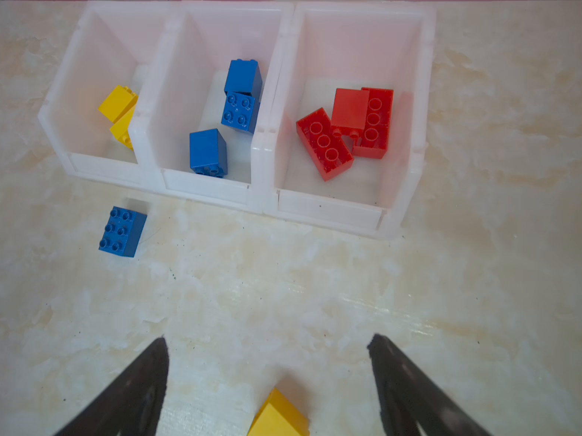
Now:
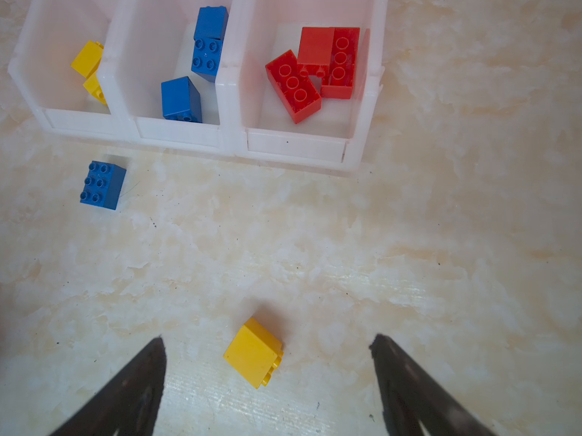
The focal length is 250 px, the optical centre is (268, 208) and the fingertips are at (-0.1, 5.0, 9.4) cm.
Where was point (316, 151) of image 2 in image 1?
[350, 217]
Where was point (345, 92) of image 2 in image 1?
[377, 154]
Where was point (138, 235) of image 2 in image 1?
[156, 286]
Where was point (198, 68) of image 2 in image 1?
[228, 122]
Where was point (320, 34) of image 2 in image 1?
[355, 97]
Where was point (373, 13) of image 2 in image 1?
[415, 83]
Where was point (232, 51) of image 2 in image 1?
[269, 116]
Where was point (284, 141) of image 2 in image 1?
[317, 205]
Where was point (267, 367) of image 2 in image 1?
out of view
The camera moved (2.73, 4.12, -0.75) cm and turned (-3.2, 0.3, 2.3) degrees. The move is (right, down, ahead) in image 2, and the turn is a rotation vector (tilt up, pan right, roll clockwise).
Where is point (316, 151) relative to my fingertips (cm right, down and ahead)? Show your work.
Match in image 1: (350, 217)
Lens distortion: small, but non-square pixels can throw off triangulation
Depth ≈ 22.8 cm
Right of the camera ≈ 4.3 cm
Down from the camera ≈ -4.9 cm
Offset = (right, down, depth) - fingertips = (4.3, -4.9, 22.8) - (-0.1, 5.0, 9.4) = (4.4, -9.9, 13.4) cm
Would closing now pinch that exact spot? no
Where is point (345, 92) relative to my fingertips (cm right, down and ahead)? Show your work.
Match in image 1: (377, 154)
Lens distortion: small, but non-square pixels can throw off triangulation
Depth ≈ 25.4 cm
Right of the camera ≈ 7.7 cm
Down from the camera ≈ -11.1 cm
Offset = (right, down, depth) - fingertips = (7.7, -11.1, 25.4) - (-0.1, 5.0, 9.4) = (7.8, -16.1, 16.0) cm
Would closing now pinch that exact spot? no
